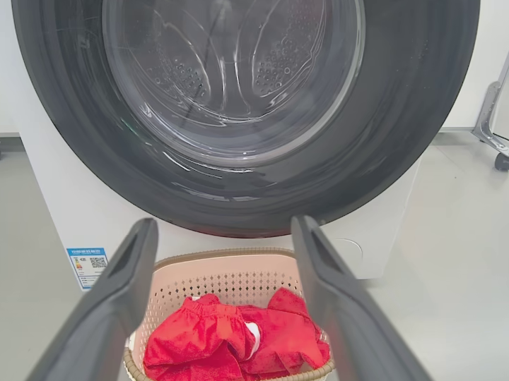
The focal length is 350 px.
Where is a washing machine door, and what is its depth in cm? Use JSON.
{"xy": [403, 60], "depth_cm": 33.9}
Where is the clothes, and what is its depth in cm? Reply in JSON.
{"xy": [233, 350], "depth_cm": 46.3}
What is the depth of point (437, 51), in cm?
31.4
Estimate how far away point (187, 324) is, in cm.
48.2
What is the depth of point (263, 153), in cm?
46.0
